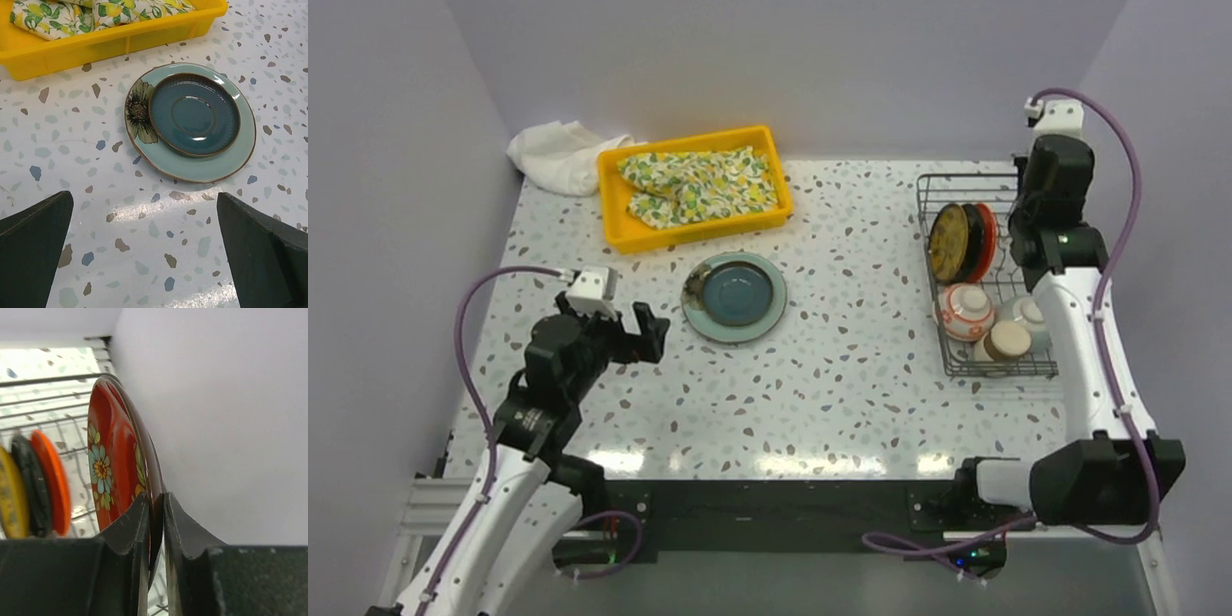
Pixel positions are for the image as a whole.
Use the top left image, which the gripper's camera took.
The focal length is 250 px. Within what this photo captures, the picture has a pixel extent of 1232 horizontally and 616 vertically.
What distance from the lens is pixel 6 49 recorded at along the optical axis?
37.0 cm

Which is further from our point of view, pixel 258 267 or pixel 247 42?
pixel 247 42

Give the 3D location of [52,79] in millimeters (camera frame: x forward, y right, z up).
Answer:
(371, -150, 111)

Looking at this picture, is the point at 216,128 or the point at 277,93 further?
the point at 277,93

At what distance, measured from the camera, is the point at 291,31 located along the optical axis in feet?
1.707

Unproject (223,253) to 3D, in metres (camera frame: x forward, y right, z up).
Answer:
(0.315, 0.089, -0.127)

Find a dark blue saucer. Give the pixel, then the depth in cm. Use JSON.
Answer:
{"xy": [194, 115], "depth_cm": 37.4}

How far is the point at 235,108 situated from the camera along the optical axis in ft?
1.247

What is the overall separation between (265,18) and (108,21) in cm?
36.6

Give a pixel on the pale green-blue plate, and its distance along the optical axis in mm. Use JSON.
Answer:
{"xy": [217, 160], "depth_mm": 347}

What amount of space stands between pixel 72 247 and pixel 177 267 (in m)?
0.127

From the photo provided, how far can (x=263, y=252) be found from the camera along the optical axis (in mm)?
84

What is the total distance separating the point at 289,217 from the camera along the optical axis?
0.351 meters

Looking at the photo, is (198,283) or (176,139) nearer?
(198,283)

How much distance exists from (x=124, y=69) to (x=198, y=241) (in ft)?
0.920

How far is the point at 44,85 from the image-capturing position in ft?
1.194

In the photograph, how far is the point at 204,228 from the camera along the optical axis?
1.061 feet

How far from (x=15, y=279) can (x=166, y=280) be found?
0.778 feet

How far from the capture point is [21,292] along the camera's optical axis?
0.303 ft
